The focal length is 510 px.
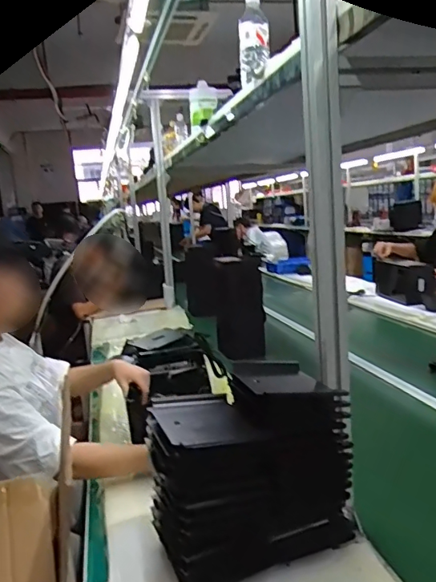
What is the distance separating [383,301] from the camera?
8.028 feet

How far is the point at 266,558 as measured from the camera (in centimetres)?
71.7

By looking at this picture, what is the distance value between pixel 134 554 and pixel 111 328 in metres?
1.632

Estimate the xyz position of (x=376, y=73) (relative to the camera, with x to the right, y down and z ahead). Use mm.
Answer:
(232, -319, 742)

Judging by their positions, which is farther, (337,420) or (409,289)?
(409,289)

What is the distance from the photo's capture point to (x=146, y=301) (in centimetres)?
267.5

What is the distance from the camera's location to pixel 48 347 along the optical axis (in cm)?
260.8

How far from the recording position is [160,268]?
2.643 m

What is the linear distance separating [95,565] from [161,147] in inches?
85.41

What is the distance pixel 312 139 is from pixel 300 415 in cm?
39.8

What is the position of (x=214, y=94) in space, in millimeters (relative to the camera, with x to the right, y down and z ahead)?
(-16, -847, 2180)

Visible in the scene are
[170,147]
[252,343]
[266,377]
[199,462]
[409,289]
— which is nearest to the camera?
[199,462]

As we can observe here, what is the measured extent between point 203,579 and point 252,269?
1.235 m

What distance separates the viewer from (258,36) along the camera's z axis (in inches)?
46.72

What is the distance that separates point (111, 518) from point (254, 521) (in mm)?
345

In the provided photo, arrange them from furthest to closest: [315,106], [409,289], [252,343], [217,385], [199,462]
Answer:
[409,289] > [252,343] > [217,385] > [315,106] > [199,462]

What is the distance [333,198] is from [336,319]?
18.1 cm

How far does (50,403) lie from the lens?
1163 millimetres

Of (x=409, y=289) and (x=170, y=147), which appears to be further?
(x=170, y=147)

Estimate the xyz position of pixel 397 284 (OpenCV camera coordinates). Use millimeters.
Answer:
(893, -30, 2519)

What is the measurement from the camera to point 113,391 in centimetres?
155.0

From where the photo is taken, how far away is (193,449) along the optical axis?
650 millimetres

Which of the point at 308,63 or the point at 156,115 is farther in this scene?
the point at 156,115
